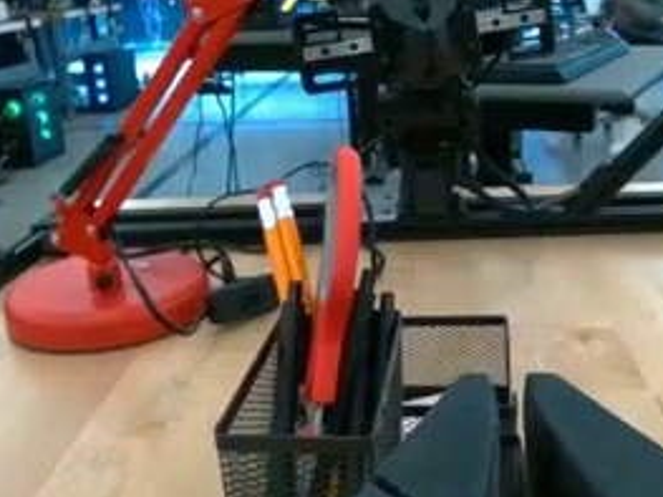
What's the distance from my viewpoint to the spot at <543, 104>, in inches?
44.3 inches.
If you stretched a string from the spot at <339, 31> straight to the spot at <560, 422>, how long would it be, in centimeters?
52.7 centimeters.
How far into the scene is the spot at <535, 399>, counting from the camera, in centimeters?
9.2 centimeters.
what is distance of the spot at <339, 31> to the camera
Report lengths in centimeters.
58.4 centimeters.
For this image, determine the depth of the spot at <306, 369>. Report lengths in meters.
0.296 meters.
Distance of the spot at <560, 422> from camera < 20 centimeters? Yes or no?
Yes.
